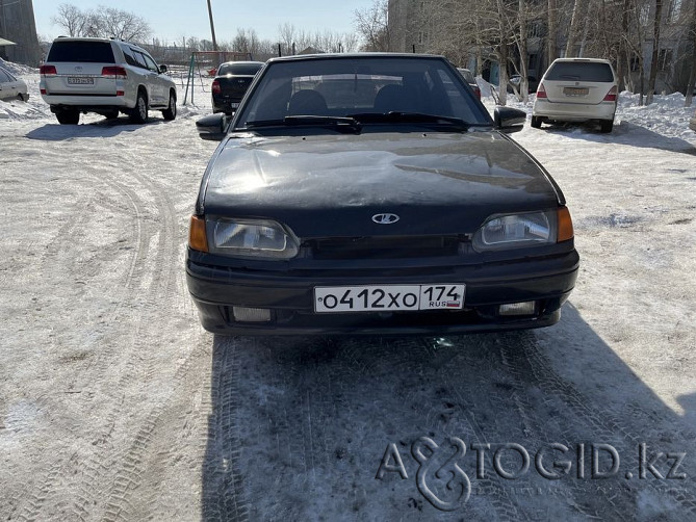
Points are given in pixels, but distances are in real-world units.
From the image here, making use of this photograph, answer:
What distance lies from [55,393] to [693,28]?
1930cm

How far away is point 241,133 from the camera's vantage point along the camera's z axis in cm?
301

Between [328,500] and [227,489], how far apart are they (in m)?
0.35

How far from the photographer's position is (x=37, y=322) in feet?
9.57

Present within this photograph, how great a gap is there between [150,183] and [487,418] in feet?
17.9

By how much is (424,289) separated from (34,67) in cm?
5205

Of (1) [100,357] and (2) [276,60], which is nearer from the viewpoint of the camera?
(1) [100,357]

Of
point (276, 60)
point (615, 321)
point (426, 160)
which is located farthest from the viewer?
point (276, 60)

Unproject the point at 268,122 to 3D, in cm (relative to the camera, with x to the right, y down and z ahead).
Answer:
(-48, -84, 312)

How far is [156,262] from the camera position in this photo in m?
3.85

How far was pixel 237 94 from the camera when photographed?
12979mm

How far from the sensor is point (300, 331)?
2.11 meters

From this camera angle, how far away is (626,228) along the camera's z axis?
14.9 ft

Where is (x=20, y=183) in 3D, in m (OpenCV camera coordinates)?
(-3.88, -0.92, 6.09)

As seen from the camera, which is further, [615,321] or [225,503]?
[615,321]

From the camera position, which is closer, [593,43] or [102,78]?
[102,78]

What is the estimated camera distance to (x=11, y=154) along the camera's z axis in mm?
7818

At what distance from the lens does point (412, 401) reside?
221cm

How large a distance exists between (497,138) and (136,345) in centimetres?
227

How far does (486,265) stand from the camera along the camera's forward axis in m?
2.05

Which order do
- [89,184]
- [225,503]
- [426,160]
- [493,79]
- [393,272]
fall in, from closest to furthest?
1. [225,503]
2. [393,272]
3. [426,160]
4. [89,184]
5. [493,79]

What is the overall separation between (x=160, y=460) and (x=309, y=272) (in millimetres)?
889

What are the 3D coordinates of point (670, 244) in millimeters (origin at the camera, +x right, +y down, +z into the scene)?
(2581, -129, 4115)
